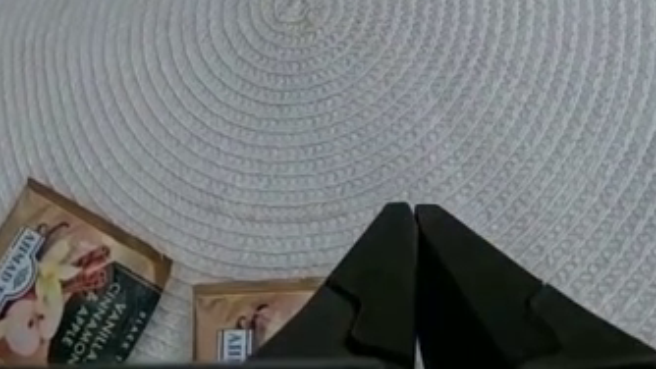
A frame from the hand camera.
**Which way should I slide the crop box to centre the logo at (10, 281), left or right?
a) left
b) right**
a

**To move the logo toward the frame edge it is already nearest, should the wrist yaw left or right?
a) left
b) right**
b

